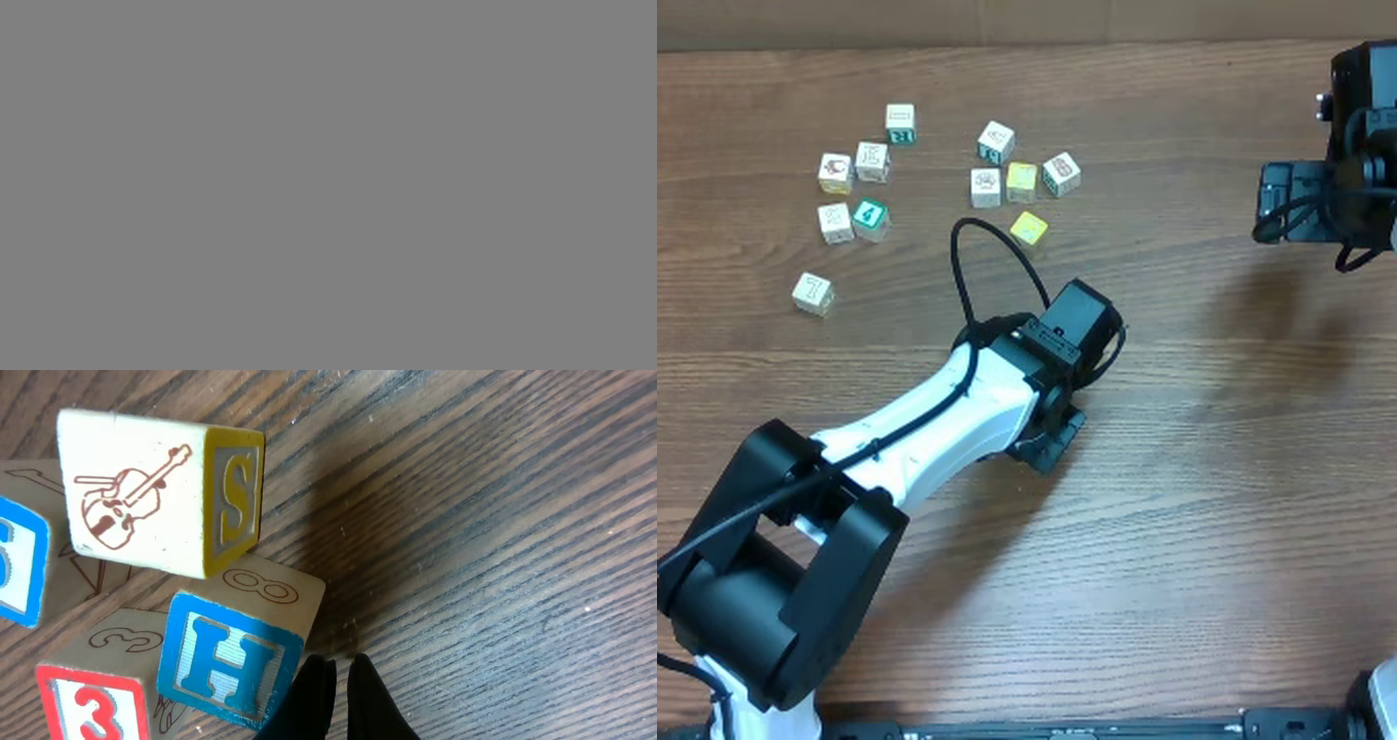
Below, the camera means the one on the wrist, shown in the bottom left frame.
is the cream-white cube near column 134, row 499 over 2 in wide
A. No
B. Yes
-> A.
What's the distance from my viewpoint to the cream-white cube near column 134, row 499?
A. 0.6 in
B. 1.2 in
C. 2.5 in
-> C.
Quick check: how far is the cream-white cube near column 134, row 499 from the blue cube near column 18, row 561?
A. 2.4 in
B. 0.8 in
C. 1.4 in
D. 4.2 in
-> C.
